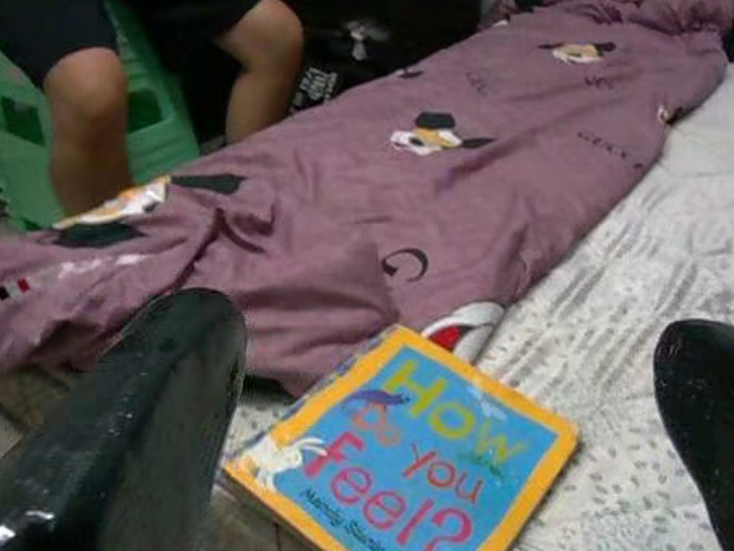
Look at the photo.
1. distance the surface at (426,538) and the surface at (527,321)
Measure in mm. Leave out the unit.
244
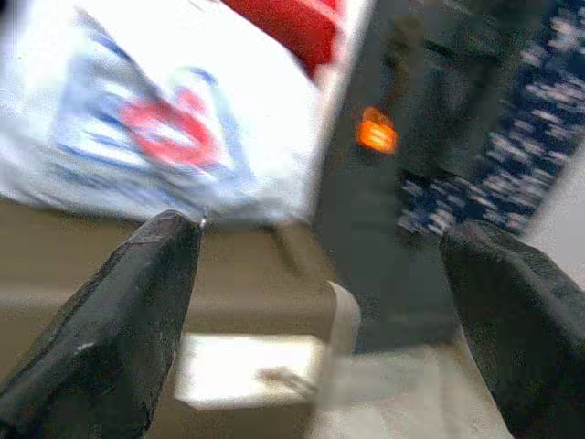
2. distance the surface at (556,177) and the surface at (15,294)
Measure in mm. Leave out the unit.
1284
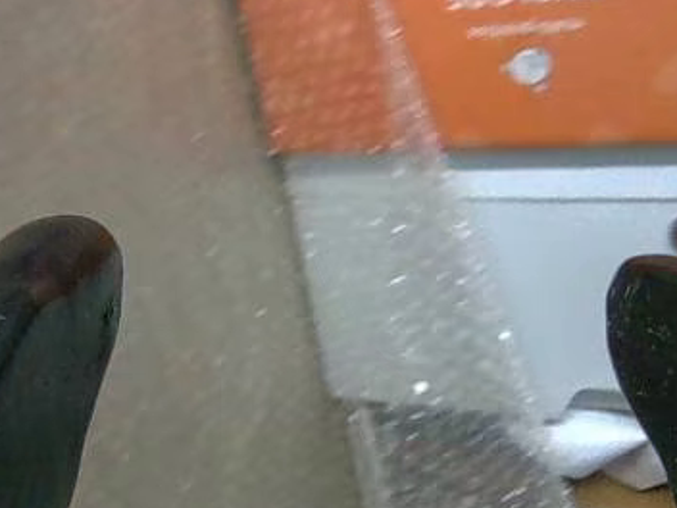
3. distance the surface at (624,43) and the surface at (258,212)
Measure in mm. Leave out the unit.
187
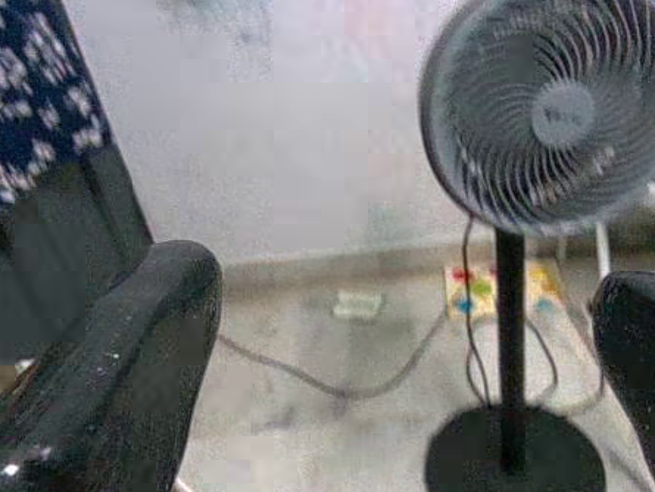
4. distance the surface at (83,373) and the surface at (33,257)
Measure in mm. Leave out the unit.
1075
